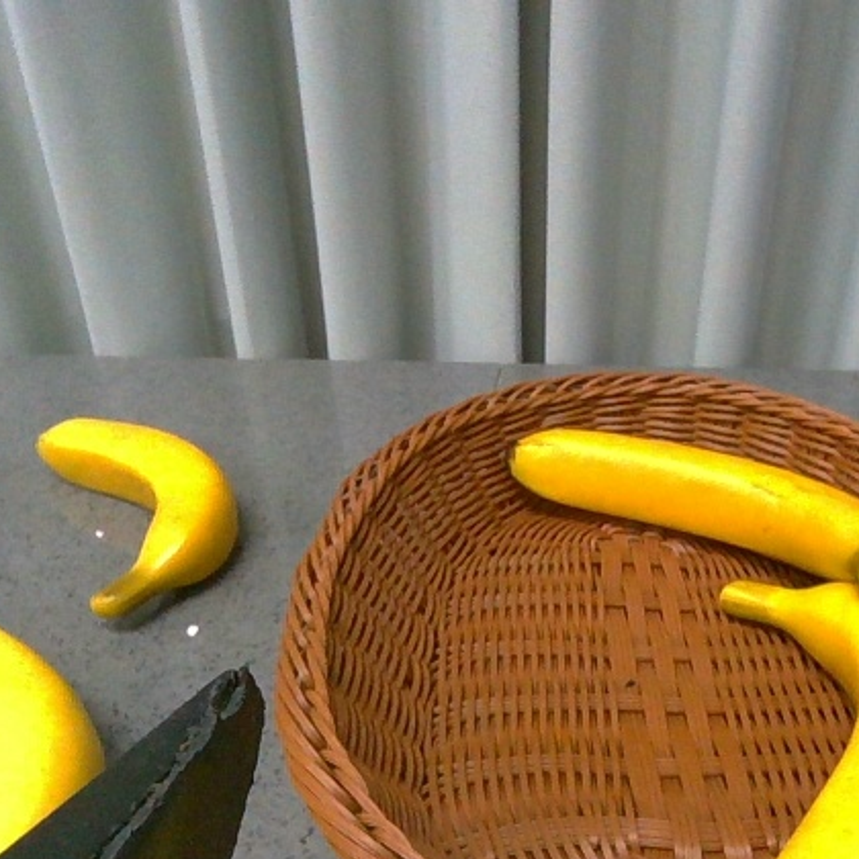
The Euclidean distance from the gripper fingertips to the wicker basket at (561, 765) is 187mm.
